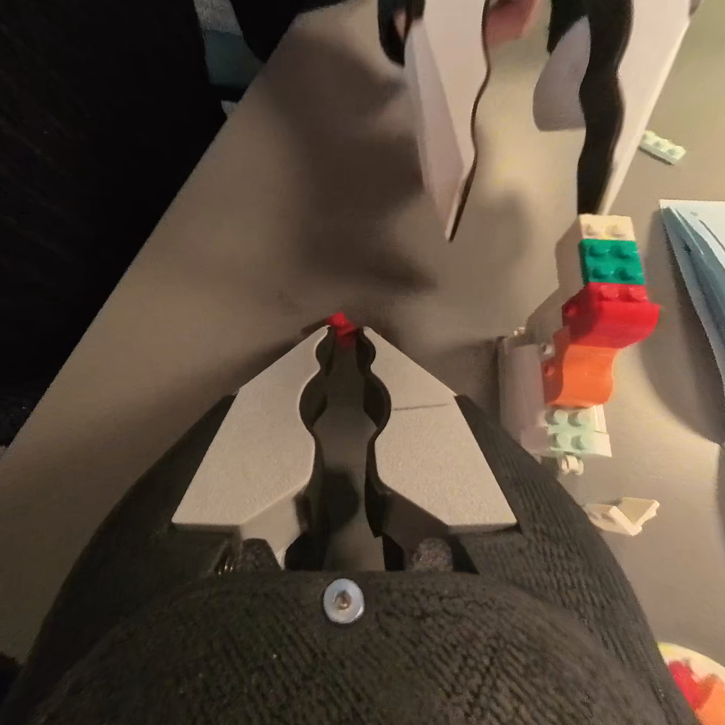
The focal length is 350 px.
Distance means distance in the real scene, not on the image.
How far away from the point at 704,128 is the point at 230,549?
0.308 metres

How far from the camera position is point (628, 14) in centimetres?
11.0

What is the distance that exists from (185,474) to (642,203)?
242 mm

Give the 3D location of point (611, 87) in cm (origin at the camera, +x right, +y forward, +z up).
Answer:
(8.1, 11.7, 9.0)

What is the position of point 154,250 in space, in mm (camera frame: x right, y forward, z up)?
(-110, 178, 60)

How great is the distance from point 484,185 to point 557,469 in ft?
0.486

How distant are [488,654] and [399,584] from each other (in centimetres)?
1.3

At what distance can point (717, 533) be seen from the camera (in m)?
0.138

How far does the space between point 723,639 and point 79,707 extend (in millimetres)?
189

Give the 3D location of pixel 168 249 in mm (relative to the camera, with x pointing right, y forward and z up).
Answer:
(-103, 178, 61)

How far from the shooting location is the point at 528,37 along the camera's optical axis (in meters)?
0.231

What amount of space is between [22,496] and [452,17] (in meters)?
0.235

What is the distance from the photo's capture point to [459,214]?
0.128m

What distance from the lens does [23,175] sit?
14.2 cm

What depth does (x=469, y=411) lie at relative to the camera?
0.092 m

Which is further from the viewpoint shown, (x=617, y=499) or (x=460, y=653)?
(x=617, y=499)

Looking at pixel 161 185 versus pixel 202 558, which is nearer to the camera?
pixel 202 558

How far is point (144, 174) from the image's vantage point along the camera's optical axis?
7.58 inches

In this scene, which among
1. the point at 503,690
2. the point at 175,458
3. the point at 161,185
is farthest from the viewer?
the point at 161,185

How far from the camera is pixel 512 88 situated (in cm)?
21.6

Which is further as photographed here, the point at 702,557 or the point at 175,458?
the point at 702,557

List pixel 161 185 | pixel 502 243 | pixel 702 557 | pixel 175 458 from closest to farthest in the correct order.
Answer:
pixel 175 458 < pixel 702 557 < pixel 502 243 < pixel 161 185

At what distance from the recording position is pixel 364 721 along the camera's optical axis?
4.0 centimetres
